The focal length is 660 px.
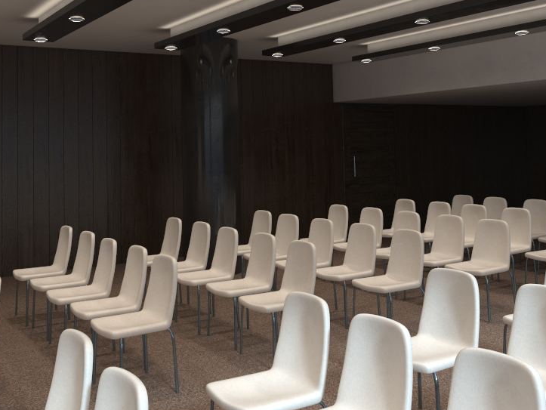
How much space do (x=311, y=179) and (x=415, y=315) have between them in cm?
524

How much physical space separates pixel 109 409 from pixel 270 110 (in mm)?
9055

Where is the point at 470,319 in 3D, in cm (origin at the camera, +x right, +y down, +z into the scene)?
(116, 66, 412)

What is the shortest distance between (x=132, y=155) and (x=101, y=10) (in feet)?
14.3

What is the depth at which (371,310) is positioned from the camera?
22.9ft

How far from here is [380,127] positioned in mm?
12651

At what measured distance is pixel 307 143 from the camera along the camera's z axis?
38.3 ft

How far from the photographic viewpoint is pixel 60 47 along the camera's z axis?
357 inches

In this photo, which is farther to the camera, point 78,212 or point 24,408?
point 78,212

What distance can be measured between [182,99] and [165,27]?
128cm

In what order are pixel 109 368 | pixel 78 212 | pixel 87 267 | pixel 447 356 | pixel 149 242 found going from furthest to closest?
pixel 149 242
pixel 78 212
pixel 87 267
pixel 447 356
pixel 109 368

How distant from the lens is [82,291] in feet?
19.1

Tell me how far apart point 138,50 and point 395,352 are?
24.7ft

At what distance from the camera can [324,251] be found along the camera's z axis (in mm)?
7175

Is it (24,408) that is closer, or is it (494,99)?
(24,408)

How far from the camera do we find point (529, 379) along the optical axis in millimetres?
2471

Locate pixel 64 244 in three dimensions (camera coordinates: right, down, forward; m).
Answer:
(-2.18, 0.41, 6.93)

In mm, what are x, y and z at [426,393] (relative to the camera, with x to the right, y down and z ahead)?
(1019, 1245, 4742)

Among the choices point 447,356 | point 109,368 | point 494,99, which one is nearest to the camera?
point 109,368

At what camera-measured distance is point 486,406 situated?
266 cm

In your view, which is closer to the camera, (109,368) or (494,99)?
(109,368)

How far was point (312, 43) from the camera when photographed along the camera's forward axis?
312 inches

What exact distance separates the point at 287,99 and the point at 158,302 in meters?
6.99
